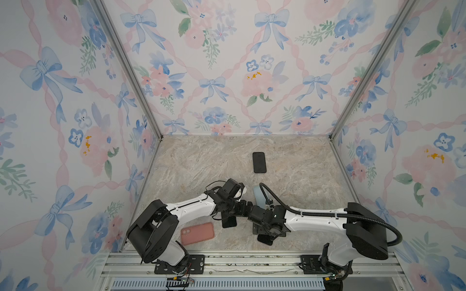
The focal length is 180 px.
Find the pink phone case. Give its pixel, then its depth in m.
(203, 231), 0.854 m
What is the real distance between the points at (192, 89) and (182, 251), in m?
0.797
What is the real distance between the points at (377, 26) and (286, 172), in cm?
77.5
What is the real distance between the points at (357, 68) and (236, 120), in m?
0.696
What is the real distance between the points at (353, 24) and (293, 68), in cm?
28.3
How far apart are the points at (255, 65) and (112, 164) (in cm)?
81.4
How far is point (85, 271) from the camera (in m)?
0.665
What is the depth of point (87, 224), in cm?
65.8
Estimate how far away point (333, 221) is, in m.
0.477
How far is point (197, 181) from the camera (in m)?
1.016
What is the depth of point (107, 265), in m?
0.771
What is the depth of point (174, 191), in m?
0.974
